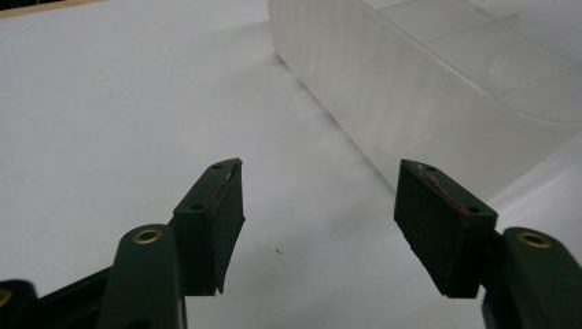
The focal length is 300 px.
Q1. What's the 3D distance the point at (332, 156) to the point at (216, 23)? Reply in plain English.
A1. distance from the point at (332, 156) to the point at (216, 23) is roughly 20.7 centimeters

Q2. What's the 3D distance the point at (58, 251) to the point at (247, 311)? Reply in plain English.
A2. distance from the point at (58, 251) to the point at (247, 311) is roughly 10.9 centimeters

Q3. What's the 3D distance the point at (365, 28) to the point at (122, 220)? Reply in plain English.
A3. distance from the point at (365, 28) to the point at (122, 220) is roughly 16.9 centimeters

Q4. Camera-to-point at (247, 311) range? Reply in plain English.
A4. From the lens, the point at (247, 311) is about 14.3 centimeters away.

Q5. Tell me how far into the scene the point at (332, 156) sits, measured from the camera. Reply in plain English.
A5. In this image, the depth of the point at (332, 156) is roughly 20.3 centimeters.

